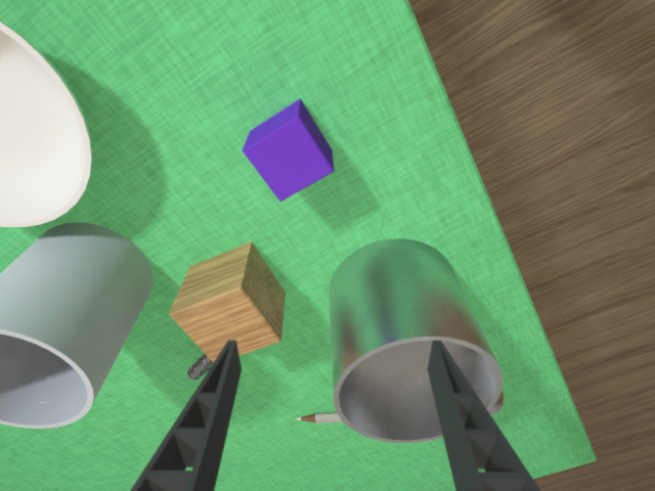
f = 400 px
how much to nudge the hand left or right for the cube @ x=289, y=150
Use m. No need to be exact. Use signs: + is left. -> 0.02
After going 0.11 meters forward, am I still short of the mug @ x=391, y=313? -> No.
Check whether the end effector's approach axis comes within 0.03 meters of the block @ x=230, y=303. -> No.
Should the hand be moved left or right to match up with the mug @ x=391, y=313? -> right
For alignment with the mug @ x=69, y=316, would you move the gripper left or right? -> left
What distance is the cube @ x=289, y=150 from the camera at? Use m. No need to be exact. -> 0.20
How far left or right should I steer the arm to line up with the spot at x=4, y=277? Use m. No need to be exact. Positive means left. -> 0.17
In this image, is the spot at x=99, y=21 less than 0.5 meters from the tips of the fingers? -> Yes.
